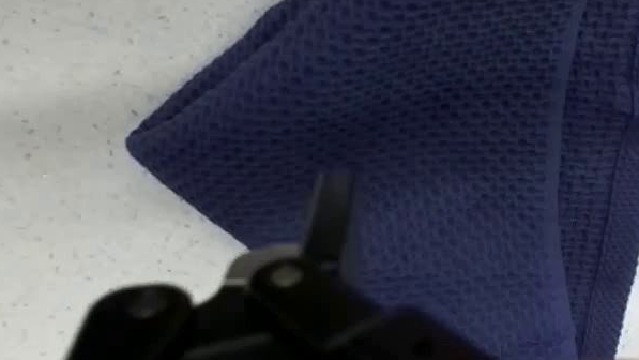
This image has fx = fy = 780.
1. In this picture, how far from the camera is the navy-blue towel @ <415, 61>?
A) 43.1 cm B) 26.3 cm
B)
2. In this picture, how far from the camera is the point at <566, 295>?
A) 119.4 cm B) 32.8 cm C) 62.6 cm
B)
3. In this picture, how far from the camera is the point at <175, 327>?
A) 10.7 cm B) 3.3 cm C) 6.0 cm D) 1.9 cm
A)
4. In this picture, how far from the camera is the point at <183, 213>?
A) 53.4 cm B) 20.8 cm C) 33.3 cm D) 85.5 cm
C)
5. In this picture, how far from the camera is the point at <446, 32>?
A) 12.2 cm B) 25.6 cm C) 53.9 cm D) 113.4 cm
B)
6. In this picture, how far from the camera is the point at <329, 90>?
A) 8.8 cm B) 26.9 cm C) 15.4 cm
B)
7. Find the distance between the point at <32, 212> and the camera.
A) 65.8 cm B) 33.8 cm C) 128.3 cm D) 250.0 cm
B)
8. Is it more than 10 cm from the camera to the point at <476, 310>?
A) No B) Yes
B)
